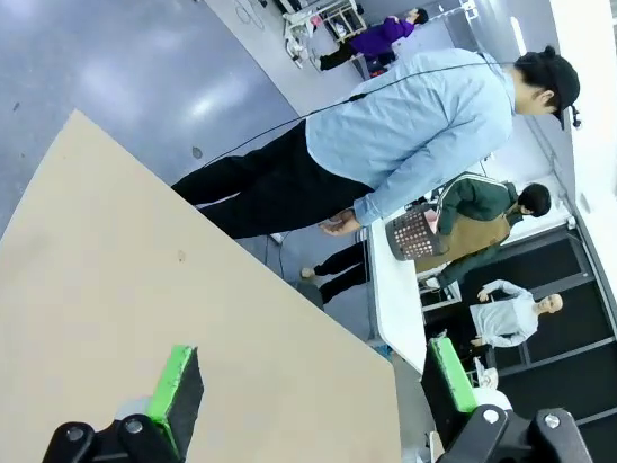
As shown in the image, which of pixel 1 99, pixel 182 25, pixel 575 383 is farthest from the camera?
pixel 575 383

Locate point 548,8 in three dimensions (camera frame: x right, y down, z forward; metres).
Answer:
(2.243, -2.107, 2.948)

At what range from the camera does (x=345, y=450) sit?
0.826 metres

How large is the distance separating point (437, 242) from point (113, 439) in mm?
1687

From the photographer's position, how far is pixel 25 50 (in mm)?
1278

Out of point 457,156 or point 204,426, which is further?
point 457,156

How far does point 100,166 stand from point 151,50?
1874mm

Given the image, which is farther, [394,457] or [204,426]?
[394,457]

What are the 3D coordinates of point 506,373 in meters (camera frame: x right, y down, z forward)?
(2.417, 1.730, 4.379)

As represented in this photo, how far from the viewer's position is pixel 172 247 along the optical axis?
593 mm

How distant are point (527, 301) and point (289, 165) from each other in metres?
2.638

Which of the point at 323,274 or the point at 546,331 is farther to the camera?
the point at 546,331

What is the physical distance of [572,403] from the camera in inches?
142.92

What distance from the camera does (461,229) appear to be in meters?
2.241

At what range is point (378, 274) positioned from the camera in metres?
1.470

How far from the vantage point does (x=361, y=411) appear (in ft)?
3.166

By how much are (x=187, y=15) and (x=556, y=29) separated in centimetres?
323.6

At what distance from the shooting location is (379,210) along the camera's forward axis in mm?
1185

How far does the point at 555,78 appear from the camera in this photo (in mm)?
1032

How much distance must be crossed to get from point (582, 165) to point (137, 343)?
197.59 inches

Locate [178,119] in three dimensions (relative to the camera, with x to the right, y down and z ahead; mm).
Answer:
(-706, -606, 2085)

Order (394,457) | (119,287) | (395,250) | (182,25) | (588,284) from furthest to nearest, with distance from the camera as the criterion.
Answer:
(588,284), (182,25), (395,250), (394,457), (119,287)

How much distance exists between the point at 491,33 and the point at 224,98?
4.017 m
